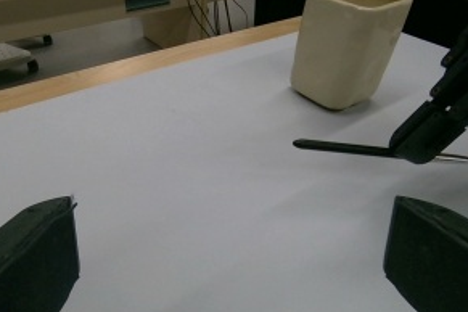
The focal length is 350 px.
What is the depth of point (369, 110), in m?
0.39
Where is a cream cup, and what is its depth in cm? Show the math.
Pixel: (346, 47)
Edge pixels: (298, 41), (390, 57)
Apparent span = sqrt((390 - 298)**2 + (57 - 41)**2) = 93 px
Real span ~ 9.6 cm
Distance = focal length * real span / apparent span = 350 * 9.6 / 93 = 36.1 cm
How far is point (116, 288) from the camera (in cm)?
22.6
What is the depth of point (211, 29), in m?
1.74
